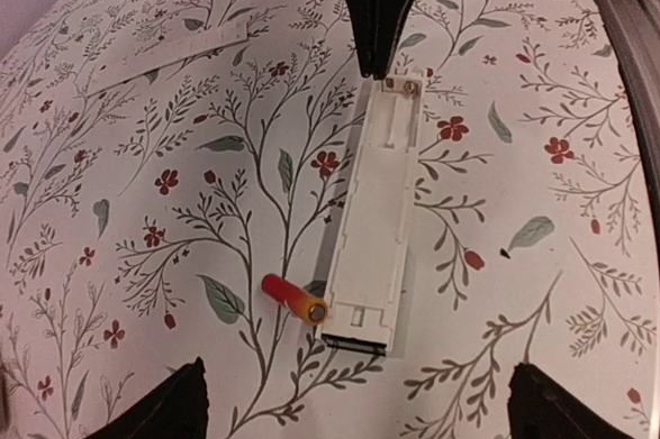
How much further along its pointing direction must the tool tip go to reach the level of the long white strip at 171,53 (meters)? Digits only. 0.232
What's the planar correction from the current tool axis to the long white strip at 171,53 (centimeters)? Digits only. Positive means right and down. -15.1, -7.4
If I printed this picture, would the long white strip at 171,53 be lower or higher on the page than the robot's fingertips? higher
